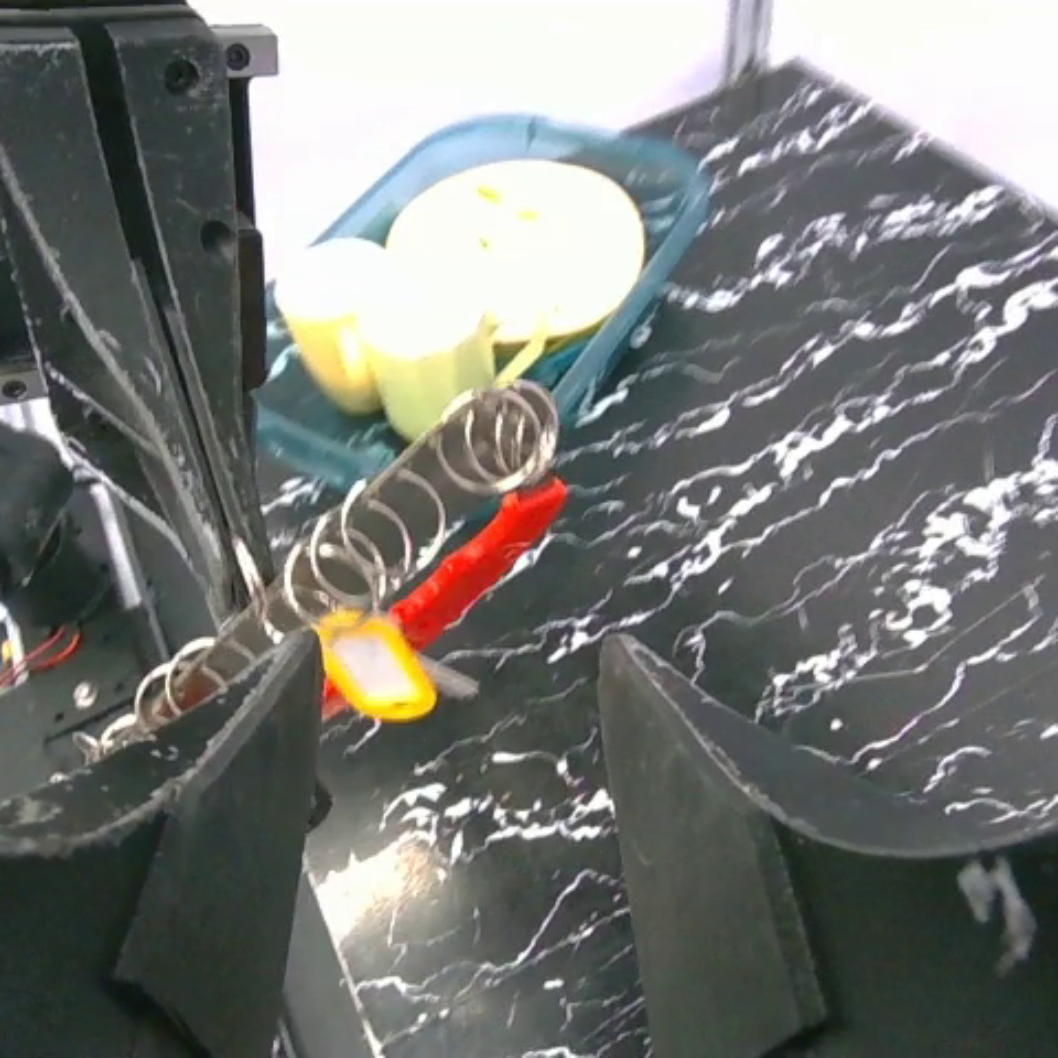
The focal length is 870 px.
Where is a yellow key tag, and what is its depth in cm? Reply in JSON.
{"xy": [375, 671], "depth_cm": 21.0}
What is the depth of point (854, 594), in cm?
50.9
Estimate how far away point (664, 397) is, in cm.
61.8
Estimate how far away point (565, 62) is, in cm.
80.8
